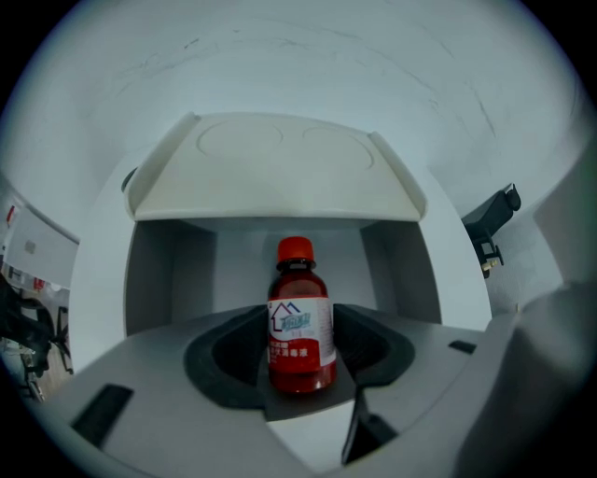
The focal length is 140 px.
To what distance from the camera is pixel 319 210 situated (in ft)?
0.263

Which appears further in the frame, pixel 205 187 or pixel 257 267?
pixel 257 267

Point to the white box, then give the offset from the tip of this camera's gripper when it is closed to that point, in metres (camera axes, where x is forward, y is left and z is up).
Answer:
[279, 168], offset (-0.021, 0.021, 0.100)

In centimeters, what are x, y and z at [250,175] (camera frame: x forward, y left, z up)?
(8.0, 3.0, 3.9)

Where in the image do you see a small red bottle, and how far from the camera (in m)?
[301,327], 0.074 m

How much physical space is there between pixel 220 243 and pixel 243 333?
0.317ft

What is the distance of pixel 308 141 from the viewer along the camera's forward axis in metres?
0.114

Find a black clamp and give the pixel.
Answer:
(490, 224)

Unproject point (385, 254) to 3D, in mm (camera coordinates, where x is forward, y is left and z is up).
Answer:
(165, -113, -22)

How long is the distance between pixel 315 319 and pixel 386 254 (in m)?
0.139

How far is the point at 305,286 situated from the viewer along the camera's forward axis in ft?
0.280

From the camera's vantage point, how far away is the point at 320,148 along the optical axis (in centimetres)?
11.3

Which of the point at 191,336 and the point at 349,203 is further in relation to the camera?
the point at 349,203

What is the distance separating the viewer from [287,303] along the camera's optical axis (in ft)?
0.258

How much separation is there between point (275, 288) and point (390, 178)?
0.146 m

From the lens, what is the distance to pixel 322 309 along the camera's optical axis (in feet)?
0.264

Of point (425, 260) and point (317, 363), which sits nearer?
point (317, 363)

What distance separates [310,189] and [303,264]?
0.050 metres

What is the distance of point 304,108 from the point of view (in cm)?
20.5

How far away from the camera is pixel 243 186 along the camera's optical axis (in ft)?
0.246
